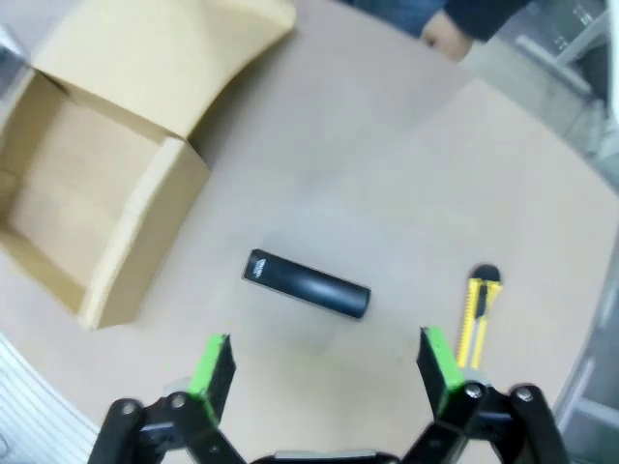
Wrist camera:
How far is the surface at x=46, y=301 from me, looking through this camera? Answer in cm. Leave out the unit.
33.6

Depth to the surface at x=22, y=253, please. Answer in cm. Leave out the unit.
29.0

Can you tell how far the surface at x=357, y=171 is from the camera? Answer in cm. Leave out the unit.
34.5

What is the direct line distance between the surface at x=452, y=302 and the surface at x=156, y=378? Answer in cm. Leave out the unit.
32.0

